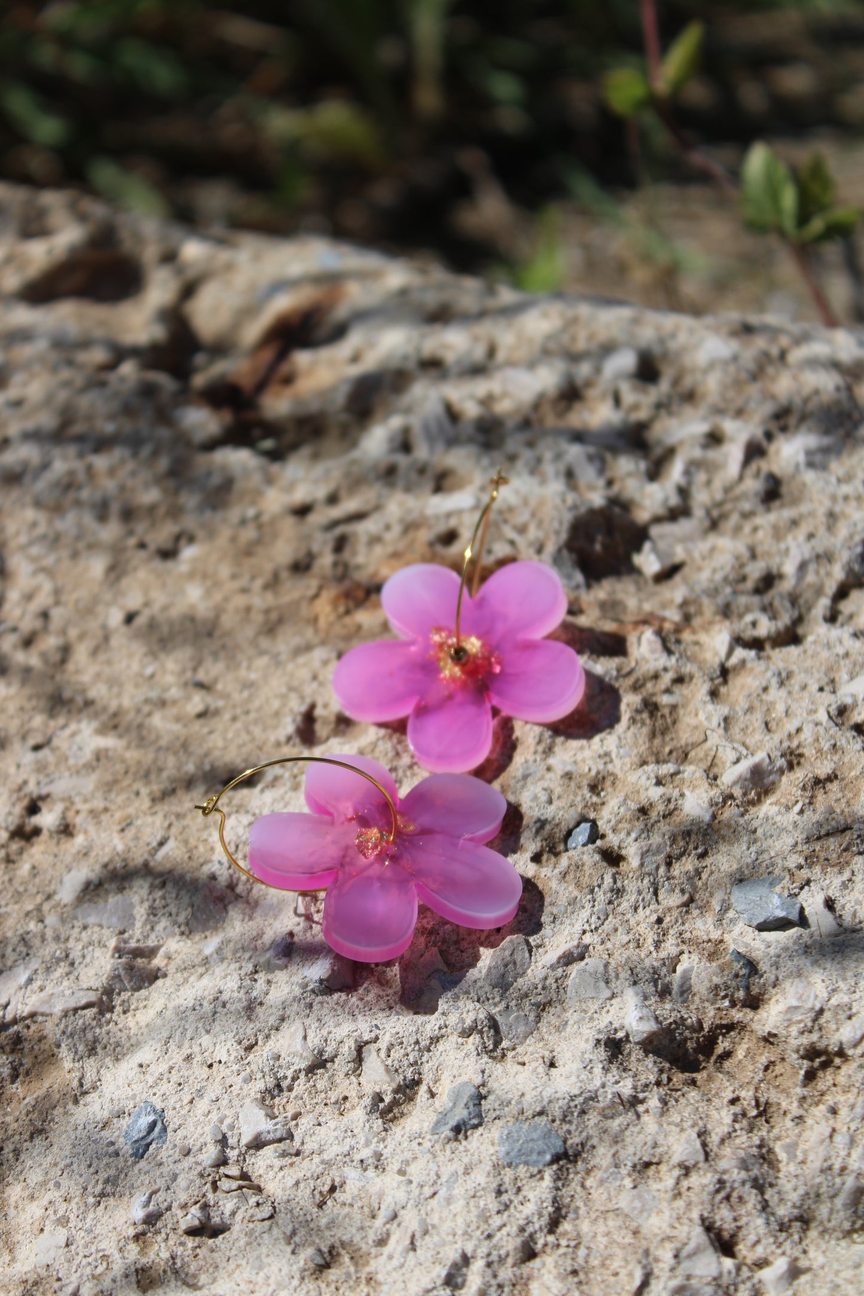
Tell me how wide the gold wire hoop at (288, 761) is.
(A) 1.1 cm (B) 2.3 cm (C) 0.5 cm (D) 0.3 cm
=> B
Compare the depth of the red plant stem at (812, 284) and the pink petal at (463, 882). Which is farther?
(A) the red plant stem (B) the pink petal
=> A
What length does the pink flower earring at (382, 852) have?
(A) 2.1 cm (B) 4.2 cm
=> B
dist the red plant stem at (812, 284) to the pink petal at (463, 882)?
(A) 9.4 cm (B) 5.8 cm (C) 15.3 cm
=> C
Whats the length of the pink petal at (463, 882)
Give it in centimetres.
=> 1.5 cm
